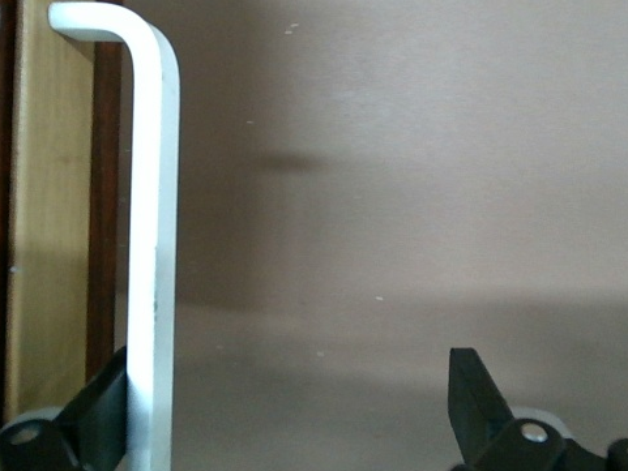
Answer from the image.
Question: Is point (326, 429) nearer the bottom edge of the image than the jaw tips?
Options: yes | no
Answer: yes

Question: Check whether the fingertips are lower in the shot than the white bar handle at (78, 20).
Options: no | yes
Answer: yes

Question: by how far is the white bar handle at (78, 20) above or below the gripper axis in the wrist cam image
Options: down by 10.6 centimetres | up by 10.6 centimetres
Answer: up by 10.6 centimetres

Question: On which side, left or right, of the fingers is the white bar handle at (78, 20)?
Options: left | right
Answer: left

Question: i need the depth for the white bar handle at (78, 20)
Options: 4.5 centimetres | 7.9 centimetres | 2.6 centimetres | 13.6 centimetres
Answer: 13.6 centimetres

